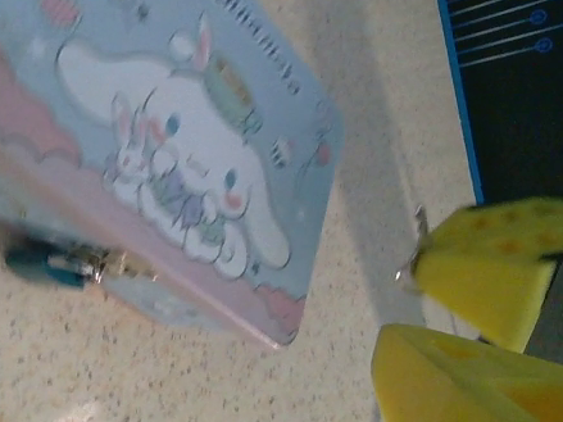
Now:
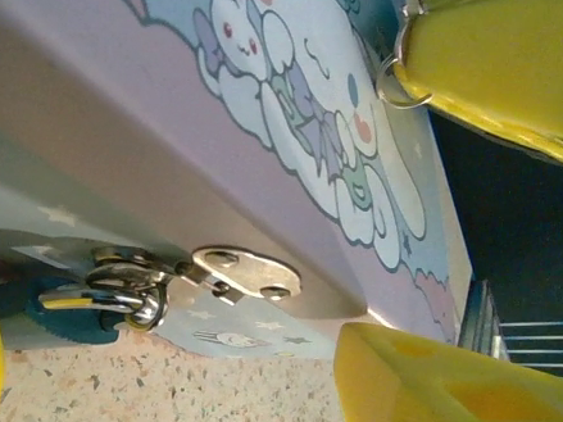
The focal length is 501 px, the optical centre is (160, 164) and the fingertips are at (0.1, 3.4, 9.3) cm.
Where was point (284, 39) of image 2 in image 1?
[168, 159]
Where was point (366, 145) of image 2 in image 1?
[231, 211]
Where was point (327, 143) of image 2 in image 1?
[188, 209]
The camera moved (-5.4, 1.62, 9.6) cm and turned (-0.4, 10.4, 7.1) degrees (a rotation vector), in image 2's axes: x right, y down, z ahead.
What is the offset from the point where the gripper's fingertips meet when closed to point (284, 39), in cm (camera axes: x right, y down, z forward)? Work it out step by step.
Same point in image 1: (168, 159)
Lens distortion: small
Corrected for the turn = (168, 159) rotated by (0.4, -10.4, -7.1) degrees = (76, 160)
Parallax in x = 76 - 284 = -208 px
Pixels from centre = 76 - 160 = -84 px
Depth = (focal length * move right - pixels from centre * move ahead) / parallax = (501 * (-5.4) - (-84) * 9.6) / (-208) = (-2705.4 - (-806.4)) / (-208) = -1899 / (-208) = 9.1 cm
Right of the camera = (x - centre x) * depth / focal length = (284 - 160) * 9.1 / 501 = 2.3 cm
Down from the camera = (y - centre y) * depth / focal length = (39 - 164) * 9.1 / 501 = -2.3 cm
Offset = (right, down, depth) - fingertips = (2.3, -2.3, 9.1) - (0.1, 3.4, 9.3) = (2.2, -5.7, -0.2) cm
Between the fingers? no
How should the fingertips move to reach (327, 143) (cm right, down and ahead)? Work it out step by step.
Same point in image 1: (188, 209)
Lens distortion: small
Corrected for the turn = (188, 209) rotated by (0.4, -10.4, -7.1) degrees = (102, 208)
Parallax in x = 102 - 327 = -225 px
Pixels from centre = 102 - 160 = -58 px
Depth = (focal length * move right - pixels from centre * move ahead) / parallax = (501 * (-5.4) - (-58) * 9.6) / (-225) = (-2705.4 - (-556.8)) / (-225) = -2148.6 / (-225) = 9.5 cm
Right of the camera = (x - centre x) * depth / focal length = (327 - 160) * 9.5 / 501 = 3.2 cm
Down from the camera = (y - centre y) * depth / focal length = (143 - 164) * 9.5 / 501 = -0.4 cm
Offset = (right, down, depth) - fingertips = (3.2, -0.4, 9.5) - (0.1, 3.4, 9.3) = (3.1, -3.8, 0.2) cm
Between the fingers? no
